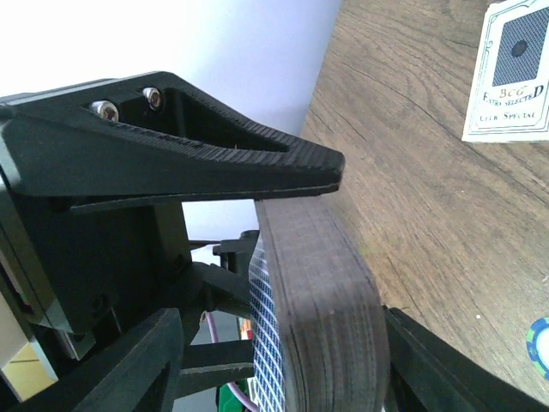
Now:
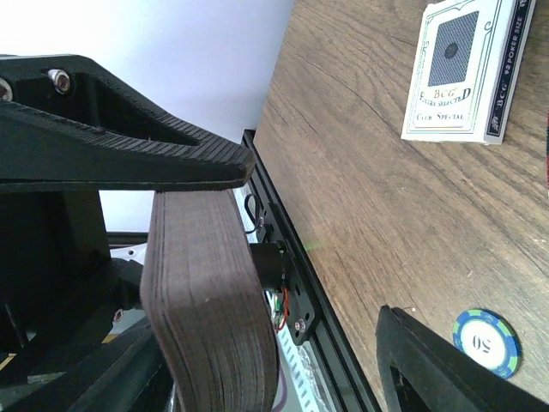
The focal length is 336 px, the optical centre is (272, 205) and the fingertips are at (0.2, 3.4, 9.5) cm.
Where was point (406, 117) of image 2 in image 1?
[467, 118]
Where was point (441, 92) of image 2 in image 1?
[508, 91]
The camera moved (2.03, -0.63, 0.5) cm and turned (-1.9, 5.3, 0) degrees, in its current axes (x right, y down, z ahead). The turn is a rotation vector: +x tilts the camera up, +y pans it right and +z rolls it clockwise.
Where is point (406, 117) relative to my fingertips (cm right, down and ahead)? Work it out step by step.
In image 1: (467, 118)
Lens distortion: small, but there's too little parallax to triangulate reliably
Depth by eye ~ 24.3 cm
Right of the camera = (x - centre x) * depth / focal length = (406 - 272) * 24.3 / 336 = 9.7 cm
Down from the camera = (y - centre y) * depth / focal length = (117 - 205) * 24.3 / 336 = -6.4 cm
From the fingertips = (right, down, depth) - fingertips = (9.7, -6.4, 24.3) - (0.2, 3.4, 9.5) = (9.5, -9.8, 14.8) cm
Would closing now pinch that exact spot? no
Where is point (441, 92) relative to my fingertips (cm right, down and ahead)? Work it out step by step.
In image 1: (508, 91)
Lens distortion: small
Without the rotation = (508, 91) rotated by (1.9, -5.3, 0) degrees = (467, 85)
Parallax in x = 467 - 441 = 26 px
Pixels from centre = 467 - 272 = 195 px
Depth = (focal length * move right - pixels from centre * move ahead) / parallax = (336 * 2.03 - 195 * 0.5) / 26 = (682.08 - 97.5) / 26 = 584.58 / 26 = 22.5 cm
Right of the camera ~ 11.4 cm
Down from the camera ~ -7.7 cm
From the fingertips = (right, down, depth) - fingertips = (11.4, -7.7, 22.5) - (0.2, 3.4, 9.5) = (11.2, -11.1, 13.0) cm
Would closing now pinch that exact spot? no
